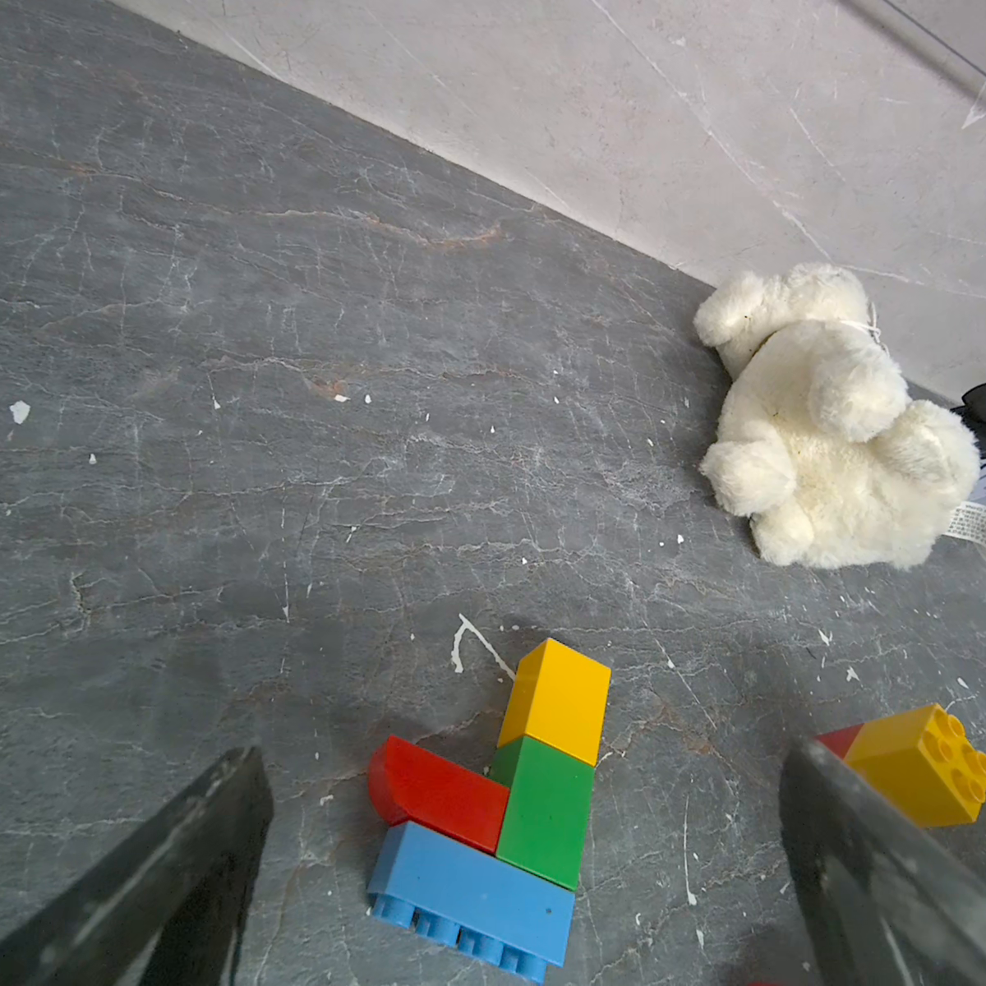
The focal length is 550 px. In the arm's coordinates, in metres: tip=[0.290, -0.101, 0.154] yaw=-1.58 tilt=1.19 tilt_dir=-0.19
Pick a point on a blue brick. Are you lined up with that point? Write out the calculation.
Blue brick: pixel (445, 891)
Going straight down, the gripper lands at: (376, 862)
Offset right in the picture: about 0.021 m
Offset up in the picture: about -0.008 m
Picture right, in the arm's axes = (cos(yaw), sin(yaw)) = (cos(-1.58), sin(-1.58)) = (-0.009, -1.000)
Picture up, in the arm's axes = (-sin(yaw), cos(yaw)) = (1.000, -0.009)
Move = offset right * picture right + offset up * picture up = 0.021 * (-0.009, -1.000) + (-0.008) * (1.000, -0.009) = (-0.008, -0.021) m
New position = tip + move = (0.290, -0.101) + (-0.008, -0.021) = (0.282, -0.122) m
Length of the move = sqrt((-0.008)^2 + (-0.021)^2) = 0.022 m
Lined up (within 0.02 m)? 0.022 >= 0.02, so no
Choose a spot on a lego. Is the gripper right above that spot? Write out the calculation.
Lego: pixel (423, 789)
Going straight down, the gripper lands at: (376, 862)
Offset right in the picture: about 0.011 m
Offset up in the picture: about 0.018 m
Picture right, in the arm's axes = (cos(yaw), sin(yaw)) = (cos(-1.58), sin(-1.58)) = (-0.009, -1.000)
Picture up, in the arm's axes = (-sin(yaw), cos(yaw)) = (1.000, -0.009)
Move = offset right * picture right + offset up * picture up = 0.011 * (-0.009, -1.000) + 0.018 * (1.000, -0.009) = (0.018, -0.011) m
New position = tip + move = (0.290, -0.101) + (0.018, -0.011) = (0.308, -0.112) m
Length of the move = sqrt(0.018^2 + (-0.011)^2) = 0.021 m
Lined up (within 0.02 m)? 0.021 >= 0.02, so no
